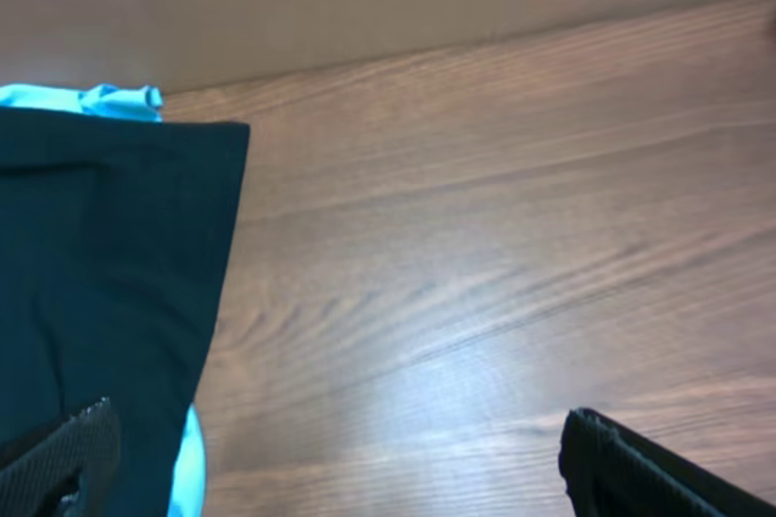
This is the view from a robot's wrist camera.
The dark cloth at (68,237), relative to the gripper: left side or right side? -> Left
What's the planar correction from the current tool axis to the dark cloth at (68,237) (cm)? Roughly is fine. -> 24 cm left / 9 cm down
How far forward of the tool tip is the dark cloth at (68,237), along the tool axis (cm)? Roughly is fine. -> 30 cm
